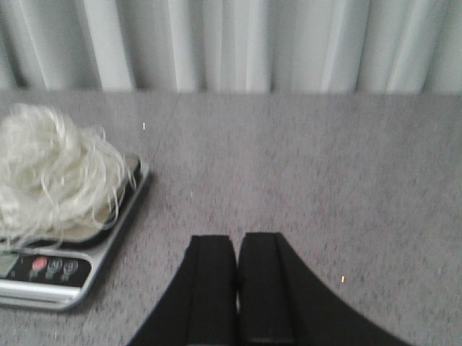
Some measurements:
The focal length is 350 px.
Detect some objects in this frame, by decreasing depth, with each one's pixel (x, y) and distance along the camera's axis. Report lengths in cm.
- white curtain: [315, 46], 64.6 cm
- white noodle bundle: [57, 176], 33.8 cm
- silver digital kitchen scale: [37, 274], 31.9 cm

